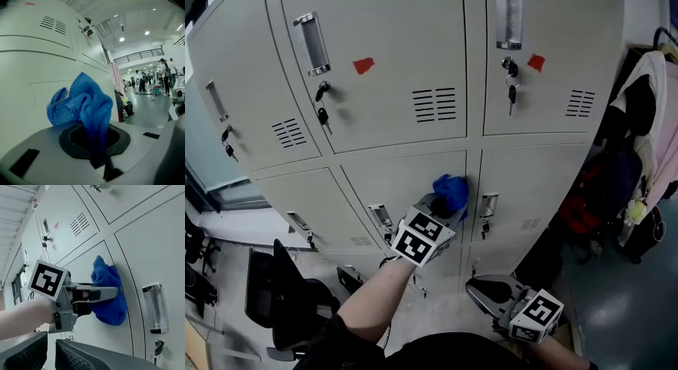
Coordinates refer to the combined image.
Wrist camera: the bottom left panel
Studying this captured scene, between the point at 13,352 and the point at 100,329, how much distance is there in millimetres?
275

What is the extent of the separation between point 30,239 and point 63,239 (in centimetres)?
35.2

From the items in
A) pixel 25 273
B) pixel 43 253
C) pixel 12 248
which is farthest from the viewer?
pixel 12 248

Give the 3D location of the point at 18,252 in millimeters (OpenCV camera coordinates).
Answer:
(-1736, -671, 1928)

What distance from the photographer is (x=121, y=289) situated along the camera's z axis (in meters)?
0.252

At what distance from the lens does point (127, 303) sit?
24.9cm

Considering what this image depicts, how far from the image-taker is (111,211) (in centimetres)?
26.4

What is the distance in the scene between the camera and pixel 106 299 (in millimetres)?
221

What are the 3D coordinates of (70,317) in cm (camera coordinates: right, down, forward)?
(-4.3, 8.6, 20.1)

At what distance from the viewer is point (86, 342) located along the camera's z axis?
0.307 m

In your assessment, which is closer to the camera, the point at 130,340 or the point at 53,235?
the point at 130,340

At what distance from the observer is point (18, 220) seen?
1411 millimetres

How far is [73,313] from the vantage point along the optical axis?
209mm

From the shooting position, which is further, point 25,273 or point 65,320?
point 25,273

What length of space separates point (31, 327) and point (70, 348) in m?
0.171

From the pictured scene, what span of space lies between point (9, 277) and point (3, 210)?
2.723 meters

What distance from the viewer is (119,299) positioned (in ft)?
0.772

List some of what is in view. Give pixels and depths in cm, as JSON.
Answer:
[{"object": "cloth", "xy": [111, 311], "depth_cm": 23.0}]
